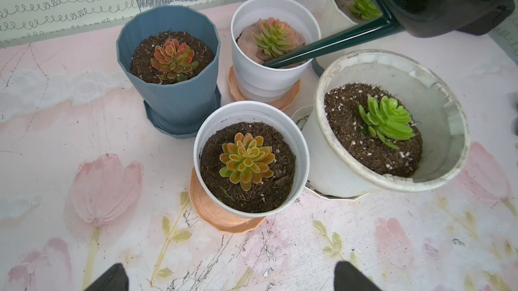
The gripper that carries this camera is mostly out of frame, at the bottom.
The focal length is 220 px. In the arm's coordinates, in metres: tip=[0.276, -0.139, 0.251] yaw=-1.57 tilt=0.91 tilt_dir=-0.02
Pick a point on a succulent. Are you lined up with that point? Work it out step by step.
Succulent: at (274, 37)
Where the gripper would land if lowered vertically: (229, 264)
Error right in the picture: about 0.065 m
Error up in the picture: about 0.274 m
Picture right, in the arm's axes = (cos(yaw), sin(yaw)) = (cos(-1.57), sin(-1.57)) = (0.001, -1.000)
Picture up, in the arm's axes = (-sin(yaw), cos(yaw)) = (1.000, 0.001)
Move = error right * picture right + error up * picture up = 0.065 * (0.001, -1.000) + 0.274 * (1.000, 0.001) = (0.274, -0.065) m
Target = tip + move = (0.276, -0.139) + (0.274, -0.065) = (0.550, -0.204) m
Length of the move = sqrt(0.274^2 + (-0.065)^2) = 0.282 m
Lined up (within 0.02 m)? 0.282 >= 0.02, so no
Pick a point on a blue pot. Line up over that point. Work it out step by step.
Blue pot: at (174, 99)
Where the gripper would land if lowered vertically: (229, 264)
Error right in the picture: about -0.072 m
Error up in the picture: about 0.185 m
Picture right, in the arm's axes = (cos(yaw), sin(yaw)) = (cos(-1.57), sin(-1.57)) = (0.001, -1.000)
Picture up, in the arm's axes = (-sin(yaw), cos(yaw)) = (1.000, 0.001)
Move = error right * picture right + error up * picture up = -0.072 * (0.001, -1.000) + 0.185 * (1.000, 0.001) = (0.185, 0.072) m
Target = tip + move = (0.276, -0.139) + (0.185, 0.072) = (0.461, -0.067) m
Length of the move = sqrt(0.185^2 + 0.072^2) = 0.199 m
Already lined up (within 0.02 m)? 0.199 >= 0.02, so no
